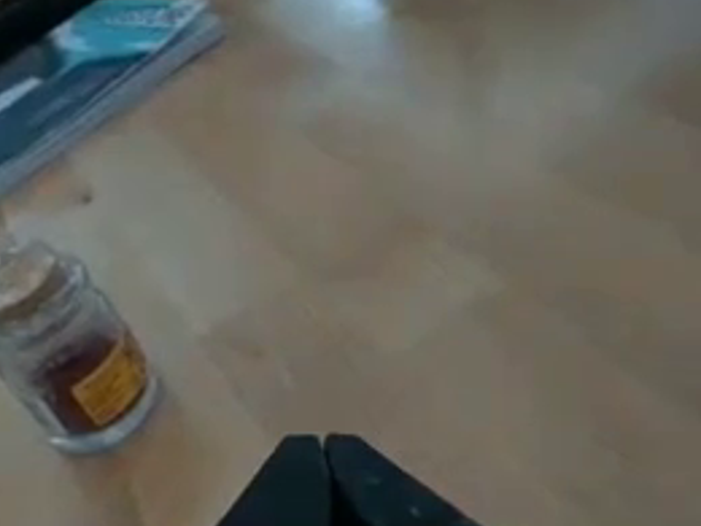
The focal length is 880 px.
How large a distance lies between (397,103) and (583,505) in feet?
0.688

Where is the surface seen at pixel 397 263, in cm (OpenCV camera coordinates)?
(1.5, 0.0, 29.6)

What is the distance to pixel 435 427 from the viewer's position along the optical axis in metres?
0.238

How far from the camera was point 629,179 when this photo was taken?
11.59 inches

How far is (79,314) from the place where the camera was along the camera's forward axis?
0.248m

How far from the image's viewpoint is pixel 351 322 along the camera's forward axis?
11.03 inches

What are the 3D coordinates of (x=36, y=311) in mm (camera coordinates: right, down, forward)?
(-90, 14, 240)

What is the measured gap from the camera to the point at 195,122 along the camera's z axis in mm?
420

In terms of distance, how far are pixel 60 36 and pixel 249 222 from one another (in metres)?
0.288

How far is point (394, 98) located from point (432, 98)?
1.8 centimetres

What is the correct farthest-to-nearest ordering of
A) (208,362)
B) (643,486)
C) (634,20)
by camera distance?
(634,20)
(208,362)
(643,486)

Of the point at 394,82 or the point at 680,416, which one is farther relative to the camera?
the point at 394,82

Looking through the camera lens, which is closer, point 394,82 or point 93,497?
point 93,497

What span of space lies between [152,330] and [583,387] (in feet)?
0.490

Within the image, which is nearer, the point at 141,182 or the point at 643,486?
the point at 643,486

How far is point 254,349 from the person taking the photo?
28.3 centimetres

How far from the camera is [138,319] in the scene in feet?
1.033

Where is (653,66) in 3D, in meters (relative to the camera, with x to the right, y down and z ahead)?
(0.109, -0.071, 0.339)

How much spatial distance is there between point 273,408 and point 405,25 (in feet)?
0.769

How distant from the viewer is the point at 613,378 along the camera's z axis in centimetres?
23.5

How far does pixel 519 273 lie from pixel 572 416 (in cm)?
5.8

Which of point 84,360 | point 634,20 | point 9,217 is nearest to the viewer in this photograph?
point 84,360

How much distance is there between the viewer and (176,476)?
250 millimetres
